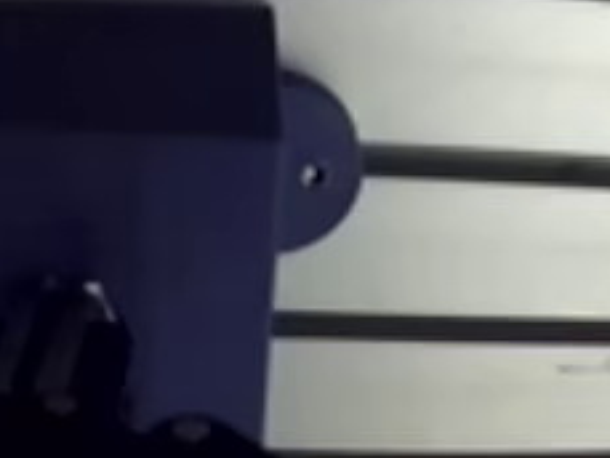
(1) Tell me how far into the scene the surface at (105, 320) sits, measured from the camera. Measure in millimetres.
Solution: 169 mm
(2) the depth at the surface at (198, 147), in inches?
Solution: 7 in
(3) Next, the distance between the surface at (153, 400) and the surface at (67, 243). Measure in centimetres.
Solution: 4 cm
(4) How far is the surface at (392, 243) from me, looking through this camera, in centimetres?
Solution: 26 cm
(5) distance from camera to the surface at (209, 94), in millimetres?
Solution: 182 mm
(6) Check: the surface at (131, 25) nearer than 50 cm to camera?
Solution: yes
